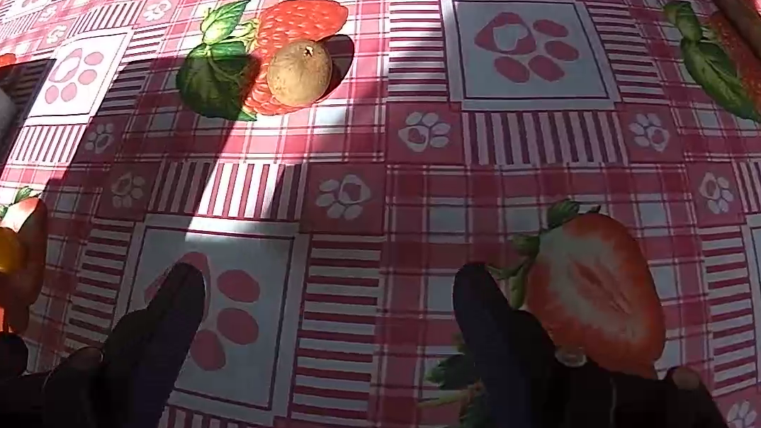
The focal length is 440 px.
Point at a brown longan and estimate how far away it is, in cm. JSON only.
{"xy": [300, 72], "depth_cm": 16.3}
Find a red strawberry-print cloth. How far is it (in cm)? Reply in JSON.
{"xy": [530, 51], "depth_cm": 17.3}
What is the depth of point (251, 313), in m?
0.142
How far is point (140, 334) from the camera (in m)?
0.082
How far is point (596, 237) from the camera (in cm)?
12.8
